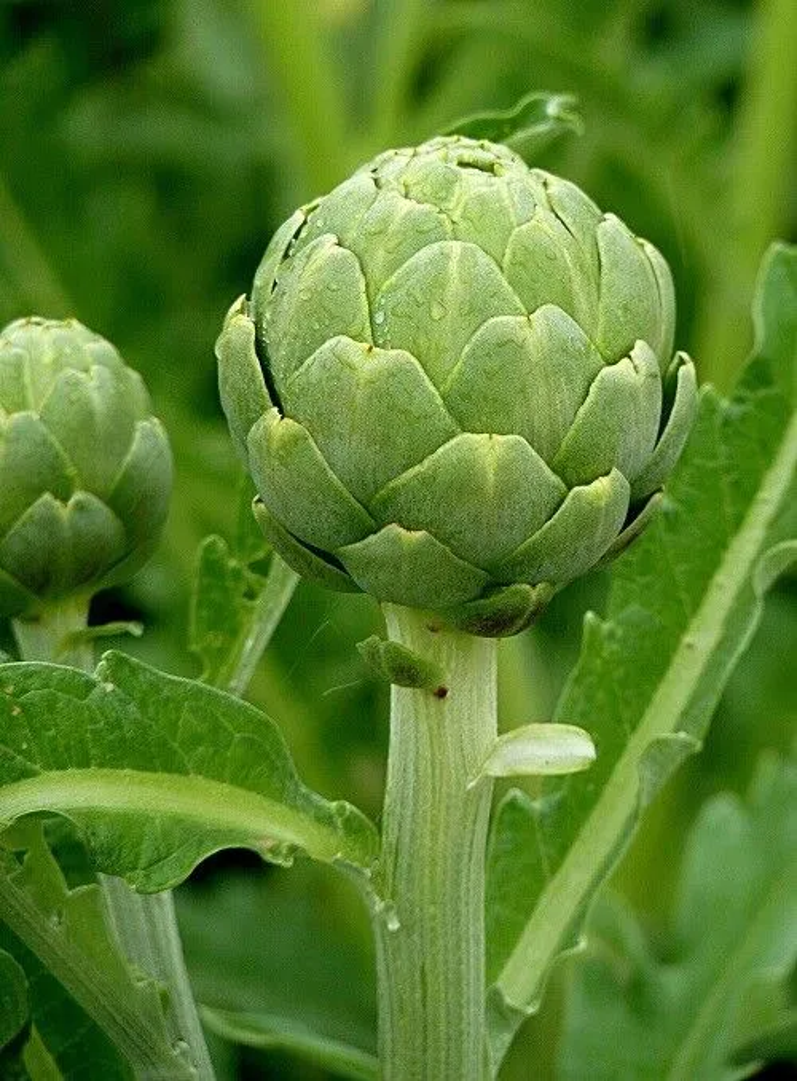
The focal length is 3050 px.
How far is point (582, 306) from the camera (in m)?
0.611
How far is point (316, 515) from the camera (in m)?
0.616
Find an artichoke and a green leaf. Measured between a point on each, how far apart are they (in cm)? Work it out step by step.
Artichoke: at (456, 380), depth ≈ 60.0 cm
Green leaf: at (236, 600), depth ≈ 70.9 cm
Offset in the image plane ≈ 6.7 cm
Depth offset = 70.9 − 60.0 = 10.9 cm
Distance = √(offset in the image plane² + depth offset²) = √(6.7² + 10.9²) = 12.8 cm
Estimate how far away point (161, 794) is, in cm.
64.0
